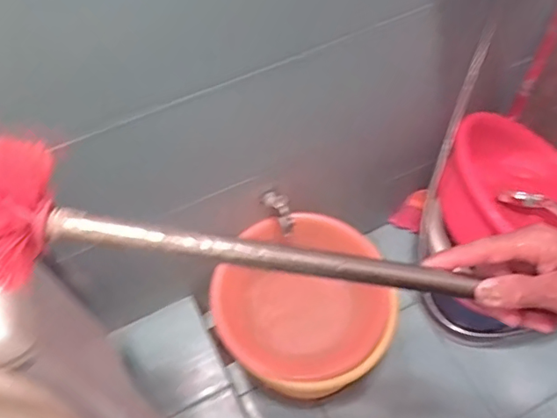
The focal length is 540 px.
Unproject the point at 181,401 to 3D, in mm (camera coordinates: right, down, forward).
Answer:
(-207, 411, 1152)

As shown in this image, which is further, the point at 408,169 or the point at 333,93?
the point at 408,169

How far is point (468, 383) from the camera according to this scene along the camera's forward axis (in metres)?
1.24

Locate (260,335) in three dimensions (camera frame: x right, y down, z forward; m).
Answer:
(-0.034, 0.236, 1.006)

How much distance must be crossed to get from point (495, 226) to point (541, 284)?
50.7cm

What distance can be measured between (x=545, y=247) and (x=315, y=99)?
86.9 centimetres

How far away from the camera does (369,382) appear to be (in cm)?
125.0

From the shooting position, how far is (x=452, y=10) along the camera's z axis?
92.8cm

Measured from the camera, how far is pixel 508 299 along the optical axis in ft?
1.20

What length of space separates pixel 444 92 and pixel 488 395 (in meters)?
0.69

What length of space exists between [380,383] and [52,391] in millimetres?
889

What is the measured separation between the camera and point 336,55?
1087 mm

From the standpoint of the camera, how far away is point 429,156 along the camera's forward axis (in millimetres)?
1254

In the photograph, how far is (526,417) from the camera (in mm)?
1205

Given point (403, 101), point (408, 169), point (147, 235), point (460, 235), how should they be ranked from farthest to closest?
point (408, 169), point (403, 101), point (460, 235), point (147, 235)

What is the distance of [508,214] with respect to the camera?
104.5 centimetres

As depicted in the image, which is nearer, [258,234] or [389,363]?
[258,234]

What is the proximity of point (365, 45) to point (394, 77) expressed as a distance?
0.10 metres

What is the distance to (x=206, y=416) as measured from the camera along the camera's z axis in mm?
1096

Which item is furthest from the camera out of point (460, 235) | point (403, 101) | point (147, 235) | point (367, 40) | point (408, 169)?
point (408, 169)

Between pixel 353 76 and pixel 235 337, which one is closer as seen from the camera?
pixel 235 337

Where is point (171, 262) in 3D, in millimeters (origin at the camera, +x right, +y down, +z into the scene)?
(-241, 120, 1222)

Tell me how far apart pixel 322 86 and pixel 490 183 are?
15.71 inches
